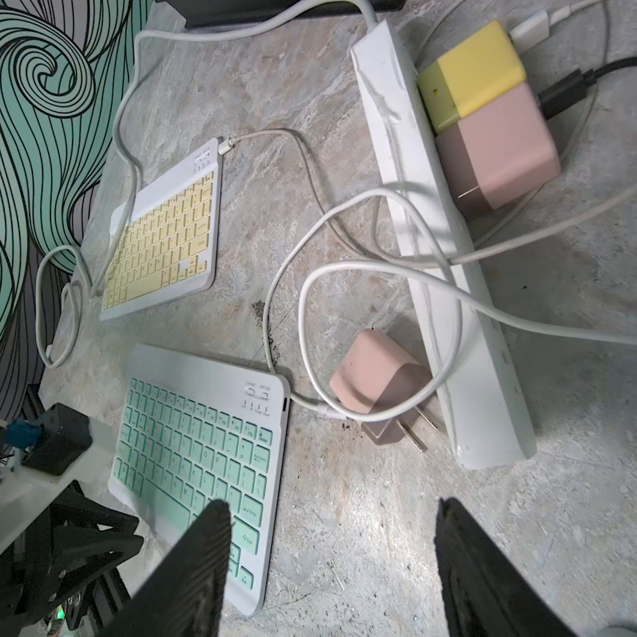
Would the part of the green keyboard at x=192, y=451 survive a crop that discards the left half of the image? -> no
If the power strip at x=430, y=249 swapped spots with whatever lies at the centre of the frame, would the power strip at x=430, y=249 head right or left? -> left
